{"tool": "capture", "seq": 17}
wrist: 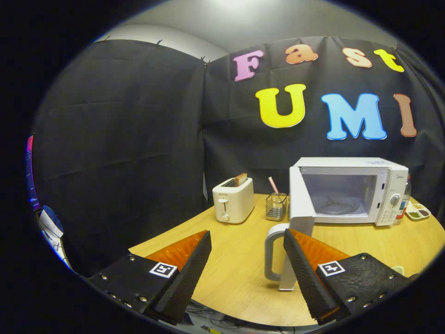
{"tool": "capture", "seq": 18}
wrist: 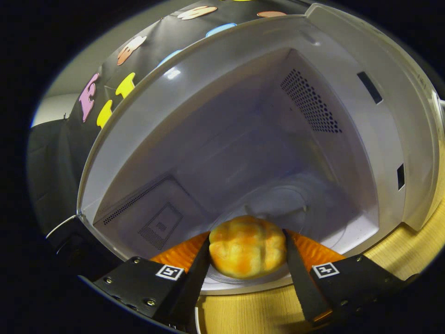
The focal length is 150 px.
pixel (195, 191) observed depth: 0.351 meters
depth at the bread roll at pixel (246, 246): 0.097 meters
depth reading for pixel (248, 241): 0.100 meters
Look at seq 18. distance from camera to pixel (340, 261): 0.049 meters
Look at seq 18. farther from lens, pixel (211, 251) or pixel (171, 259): pixel (211, 251)
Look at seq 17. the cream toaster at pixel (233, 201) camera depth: 0.537 meters
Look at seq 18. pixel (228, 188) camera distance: 0.333 meters
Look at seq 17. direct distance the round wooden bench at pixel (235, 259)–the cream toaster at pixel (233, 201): 0.243 meters
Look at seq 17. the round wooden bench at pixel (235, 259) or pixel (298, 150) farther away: pixel (298, 150)
